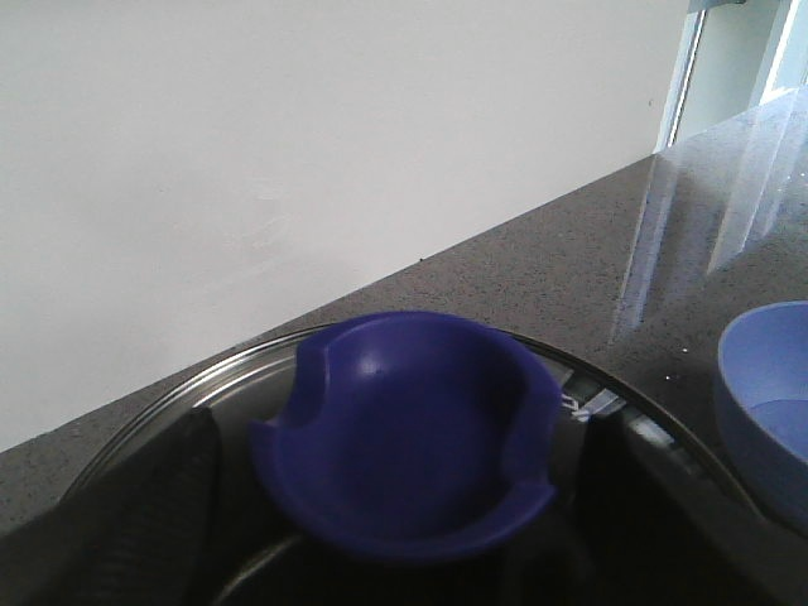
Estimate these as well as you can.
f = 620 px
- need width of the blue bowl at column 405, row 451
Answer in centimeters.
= 5.5
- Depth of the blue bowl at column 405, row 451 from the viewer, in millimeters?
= 123
